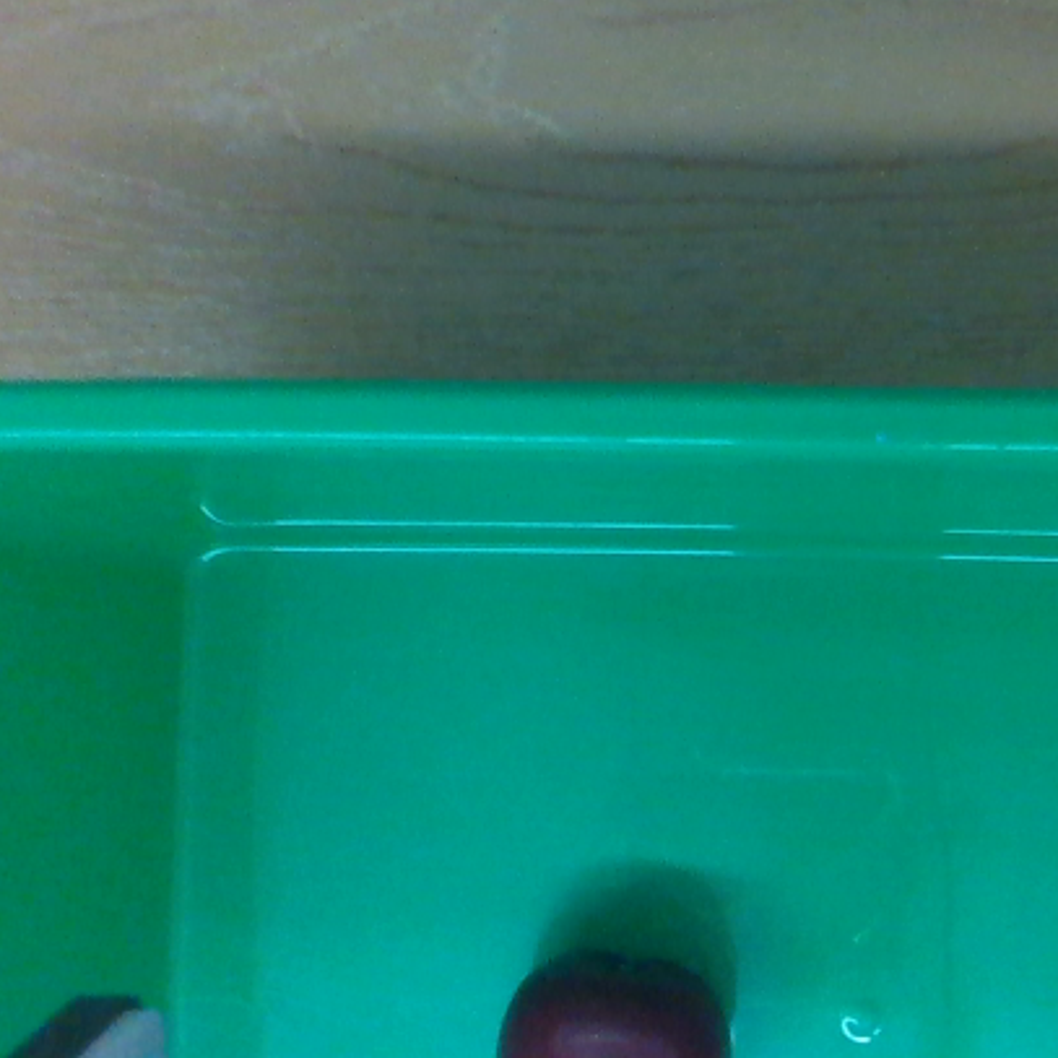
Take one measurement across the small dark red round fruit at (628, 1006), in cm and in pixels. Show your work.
True size ≈ 4.6 cm
Opposite edges: (510, 1006), (718, 1006)
Apparent size = 718 − 510 = 208 px
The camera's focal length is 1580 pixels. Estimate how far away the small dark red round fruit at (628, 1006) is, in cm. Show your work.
Distance from the camera = focal length × true size ÷ apparent size = 1580 × 4.6 ÷ 208 = 34.9 cm
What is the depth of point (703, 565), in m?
0.380
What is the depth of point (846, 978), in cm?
37.4
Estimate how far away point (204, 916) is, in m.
0.386
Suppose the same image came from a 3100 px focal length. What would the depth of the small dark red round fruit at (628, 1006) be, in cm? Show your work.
Distance from the camera = focal length × true size ÷ apparent size = 3100 × 4.6 ÷ 208 = 68.6 cm
